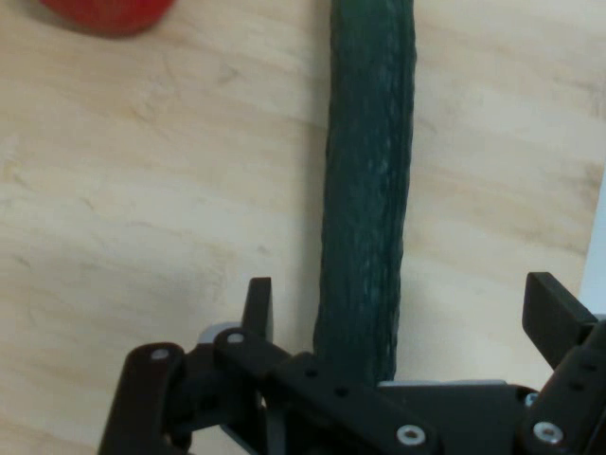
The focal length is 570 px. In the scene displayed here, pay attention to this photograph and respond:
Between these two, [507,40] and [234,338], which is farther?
[507,40]

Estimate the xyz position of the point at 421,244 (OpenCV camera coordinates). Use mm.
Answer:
(54, 8, 262)

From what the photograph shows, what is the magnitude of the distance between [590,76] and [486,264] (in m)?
0.106

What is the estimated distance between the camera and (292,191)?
0.883 feet

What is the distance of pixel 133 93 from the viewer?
0.275 metres

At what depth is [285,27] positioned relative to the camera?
28.2cm

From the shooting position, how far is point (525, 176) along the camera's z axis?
10.53 inches

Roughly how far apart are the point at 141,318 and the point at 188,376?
0.448 feet

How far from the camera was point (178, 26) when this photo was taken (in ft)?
0.926

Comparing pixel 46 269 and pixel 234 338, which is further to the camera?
pixel 46 269

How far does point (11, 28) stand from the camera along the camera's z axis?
0.280 meters

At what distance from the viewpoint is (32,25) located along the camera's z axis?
28.1 cm

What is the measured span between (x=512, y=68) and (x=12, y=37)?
24.2cm

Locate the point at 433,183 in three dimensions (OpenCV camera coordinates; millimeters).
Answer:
(60, -20, 267)

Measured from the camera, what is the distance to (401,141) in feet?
0.754

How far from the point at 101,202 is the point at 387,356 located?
147 millimetres

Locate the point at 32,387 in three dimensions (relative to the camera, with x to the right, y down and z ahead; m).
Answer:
(-0.118, 0.070, 0.253)

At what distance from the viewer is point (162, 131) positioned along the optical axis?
0.272 metres

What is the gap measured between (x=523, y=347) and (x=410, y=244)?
0.067 meters

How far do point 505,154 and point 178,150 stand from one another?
0.153m

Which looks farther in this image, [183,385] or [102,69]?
[102,69]
